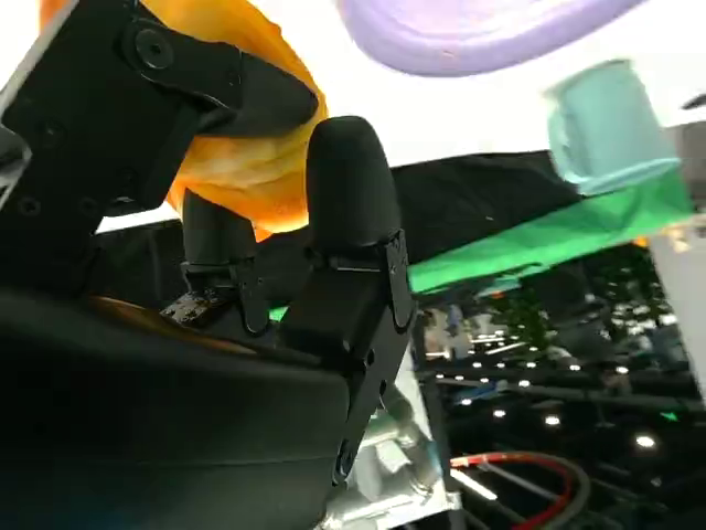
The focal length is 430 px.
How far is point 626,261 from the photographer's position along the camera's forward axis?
3752mm

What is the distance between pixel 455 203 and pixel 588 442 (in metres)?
4.682

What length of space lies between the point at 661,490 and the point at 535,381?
1.512 metres

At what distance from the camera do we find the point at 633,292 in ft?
12.576

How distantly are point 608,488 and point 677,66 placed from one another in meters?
4.457

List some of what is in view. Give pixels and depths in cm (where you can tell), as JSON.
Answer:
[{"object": "mug", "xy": [611, 123], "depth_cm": 35.5}, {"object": "plate", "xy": [485, 32], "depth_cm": 25.5}, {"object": "bread", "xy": [255, 142]}]

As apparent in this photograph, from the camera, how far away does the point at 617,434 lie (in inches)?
170.91

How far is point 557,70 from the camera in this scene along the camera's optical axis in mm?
351

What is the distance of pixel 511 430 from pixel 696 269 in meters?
3.241

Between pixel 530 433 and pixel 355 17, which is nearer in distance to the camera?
pixel 355 17

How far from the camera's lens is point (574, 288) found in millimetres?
2140

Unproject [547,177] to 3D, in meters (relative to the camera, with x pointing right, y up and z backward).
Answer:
(0.413, 0.195, -0.915)

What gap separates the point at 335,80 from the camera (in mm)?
287

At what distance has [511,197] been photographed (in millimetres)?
890

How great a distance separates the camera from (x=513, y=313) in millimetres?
3917

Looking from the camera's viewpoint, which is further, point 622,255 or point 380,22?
point 622,255

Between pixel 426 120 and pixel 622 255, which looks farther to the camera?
pixel 622 255

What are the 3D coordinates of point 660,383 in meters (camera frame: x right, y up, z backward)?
(3.012, -1.131, -4.198)
